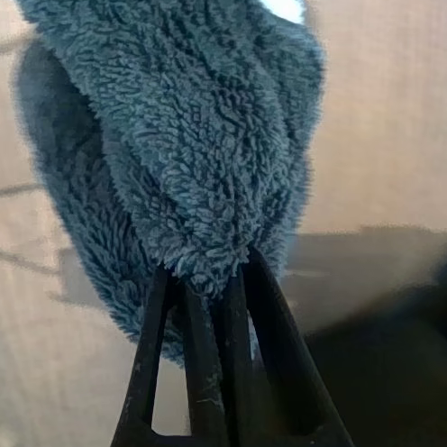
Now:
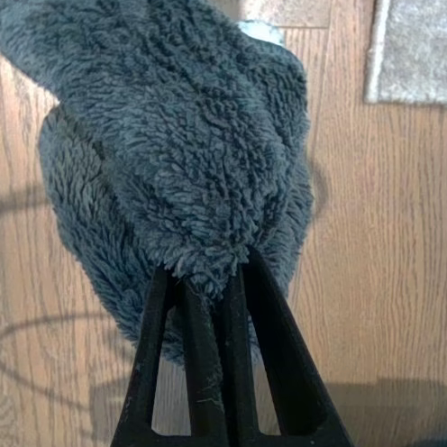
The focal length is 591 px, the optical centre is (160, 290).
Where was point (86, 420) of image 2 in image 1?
[56, 283]
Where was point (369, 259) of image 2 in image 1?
[357, 99]
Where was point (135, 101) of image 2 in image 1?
moved
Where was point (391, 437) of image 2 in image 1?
[370, 284]
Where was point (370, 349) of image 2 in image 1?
[354, 197]
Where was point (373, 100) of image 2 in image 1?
out of view
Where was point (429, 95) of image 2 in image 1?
out of view
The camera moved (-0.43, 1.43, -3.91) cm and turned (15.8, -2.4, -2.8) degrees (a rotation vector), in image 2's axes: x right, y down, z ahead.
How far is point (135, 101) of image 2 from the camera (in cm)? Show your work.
In image 1: it moved, so can't triangulate
Estimated depth: about 11.7 cm
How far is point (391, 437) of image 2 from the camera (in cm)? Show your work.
In image 1: (370, 284)
Lens distortion: small
With the camera's turn undone = (370, 284) rotated by (-15.8, 2.4, 2.8) degrees = (403, 464)
Shift in y = 464 - 437 = 27 px
Pixels from centre = 464 - 290 = 174 px
Depth = (focal length * move down - pixels from centre * move ahead) / shift = (591 * 1.43 - 174 * (-3.91)) / 27 = (845.13 - (-680.34)) / 27 = 1525.47 / 27 = 56.5 cm
